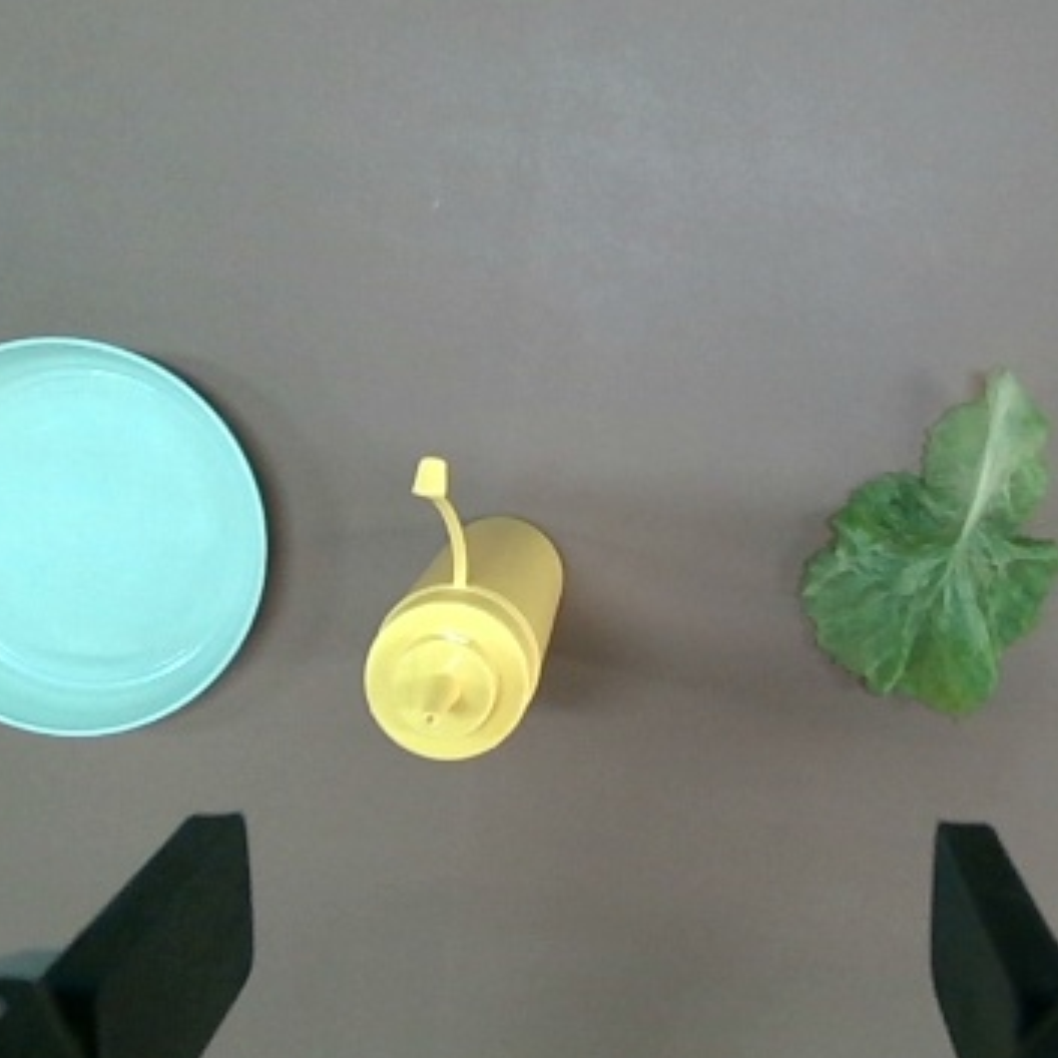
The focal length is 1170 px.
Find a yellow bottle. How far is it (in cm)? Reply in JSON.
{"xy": [455, 650], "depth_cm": 41.8}
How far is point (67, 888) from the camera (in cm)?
60.9
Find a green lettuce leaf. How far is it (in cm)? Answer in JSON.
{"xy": [930, 581], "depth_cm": 57.4}
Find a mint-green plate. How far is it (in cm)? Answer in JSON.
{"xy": [61, 500], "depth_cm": 58.0}
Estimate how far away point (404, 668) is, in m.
0.420
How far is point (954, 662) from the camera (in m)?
0.578
